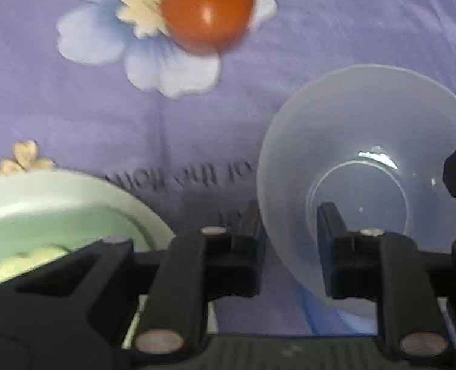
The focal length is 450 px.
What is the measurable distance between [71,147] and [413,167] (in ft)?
0.663

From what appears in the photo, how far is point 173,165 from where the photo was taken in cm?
26.8

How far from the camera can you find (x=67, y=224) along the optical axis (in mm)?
238

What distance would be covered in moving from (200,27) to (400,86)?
15.8 centimetres

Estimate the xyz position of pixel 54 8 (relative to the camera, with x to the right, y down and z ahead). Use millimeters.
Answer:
(-141, -132, 316)

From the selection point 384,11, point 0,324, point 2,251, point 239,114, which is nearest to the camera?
point 0,324

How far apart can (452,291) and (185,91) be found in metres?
0.233

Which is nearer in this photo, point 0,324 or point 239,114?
point 0,324

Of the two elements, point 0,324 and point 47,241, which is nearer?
point 0,324

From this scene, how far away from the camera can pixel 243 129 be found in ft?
0.920

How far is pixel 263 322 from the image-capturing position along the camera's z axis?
0.235 metres

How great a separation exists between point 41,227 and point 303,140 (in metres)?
0.160

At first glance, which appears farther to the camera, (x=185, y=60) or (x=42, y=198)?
(x=185, y=60)

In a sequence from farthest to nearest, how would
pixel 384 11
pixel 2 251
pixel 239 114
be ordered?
pixel 384 11 → pixel 239 114 → pixel 2 251

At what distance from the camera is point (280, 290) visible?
241 mm

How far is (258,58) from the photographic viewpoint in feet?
0.995

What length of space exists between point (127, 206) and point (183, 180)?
4.1 centimetres

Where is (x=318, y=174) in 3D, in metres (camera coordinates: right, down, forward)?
(0.034, -0.004, 0.167)

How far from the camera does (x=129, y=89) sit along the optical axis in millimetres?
290

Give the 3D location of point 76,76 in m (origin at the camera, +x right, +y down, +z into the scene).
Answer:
(-0.107, -0.072, 0.293)

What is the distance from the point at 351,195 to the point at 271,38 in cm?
18.0

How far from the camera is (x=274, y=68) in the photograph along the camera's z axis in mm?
301

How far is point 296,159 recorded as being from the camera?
0.161 metres
